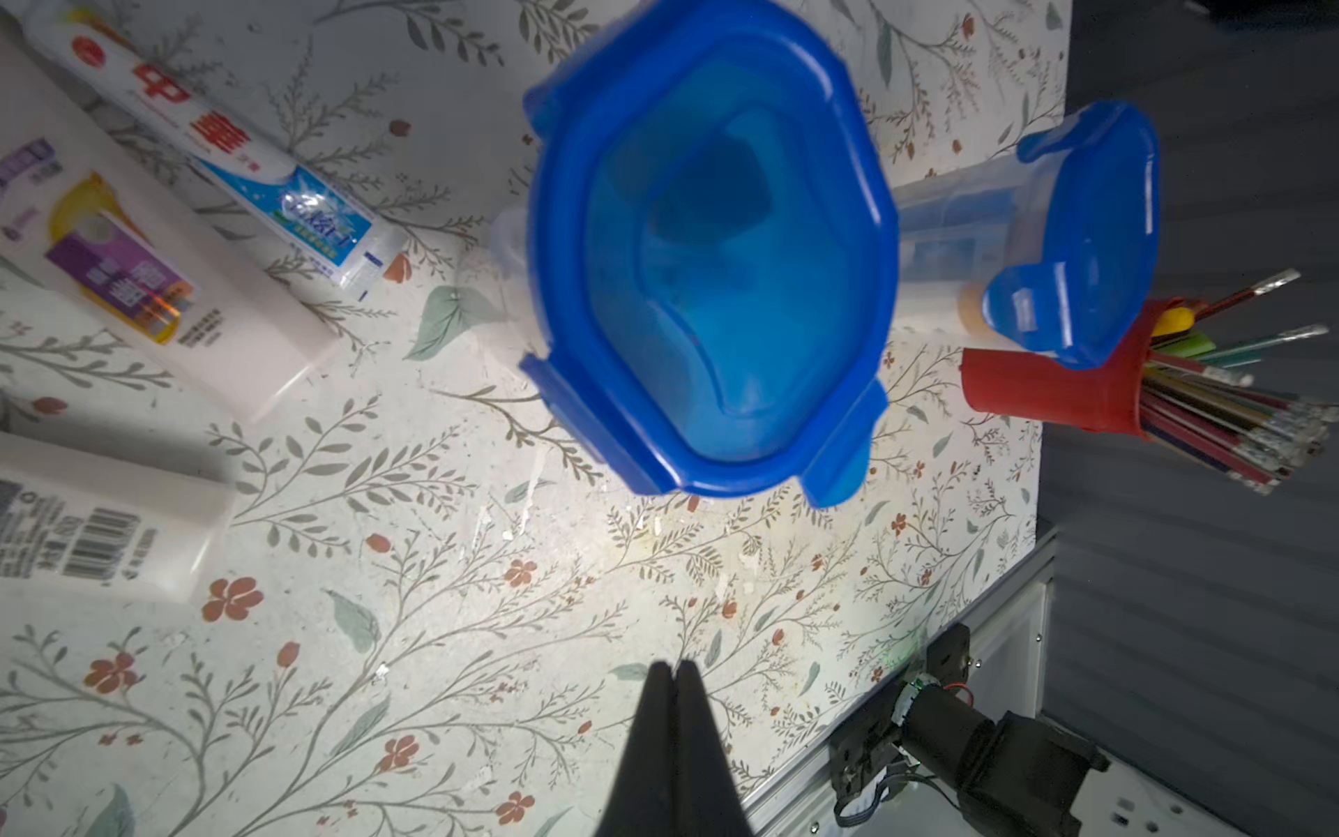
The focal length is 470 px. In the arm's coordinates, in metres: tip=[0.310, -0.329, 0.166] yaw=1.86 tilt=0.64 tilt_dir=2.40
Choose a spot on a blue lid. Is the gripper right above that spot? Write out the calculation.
Blue lid: at (704, 411)
Spot straight below the gripper: (496, 492)
Error right in the picture ≈ 0.009 m
Error up in the picture ≈ 0.052 m
Picture right, in the arm's axes = (cos(yaw), sin(yaw)) = (cos(1.86), sin(1.86)) = (-0.285, 0.958)
Picture up, in the arm's axes = (-sin(yaw), cos(yaw)) = (-0.958, -0.285)
Move = error right · picture right + error up · picture up = 0.009 · (-0.285, 0.958) + 0.052 · (-0.958, -0.285) = (-0.052, -0.006) m
Goal = tip + move = (0.310, -0.329) + (-0.052, -0.006) = (0.258, -0.335) m
Distance to move = √((-0.052)² + (-0.006)²) = 0.052 m
Lined up (within 0.02 m)? 0.052 ≥ 0.02, so no
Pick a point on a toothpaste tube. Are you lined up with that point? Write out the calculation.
Toothpaste tube: at (351, 242)
Spot straight below the gripper: (496, 492)
Error right in the picture ≈ -0.046 m
Error up in the picture ≈ 0.097 m
Picture right, in the arm's axes = (cos(yaw), sin(yaw)) = (cos(1.86), sin(1.86)) = (-0.285, 0.958)
Picture up, in the arm's axes = (-sin(yaw), cos(yaw)) = (-0.958, -0.285)
Move = error right · picture right + error up · picture up = -0.046 · (-0.285, 0.958) + 0.097 · (-0.958, -0.285) = (-0.080, -0.072) m
Goal = tip + move = (0.310, -0.329) + (-0.080, -0.072) = (0.230, -0.401) m
Distance to move = √((-0.080)² + (-0.072)²) = 0.108 m
Lined up (within 0.02 m)? 0.108 ≥ 0.02, so no
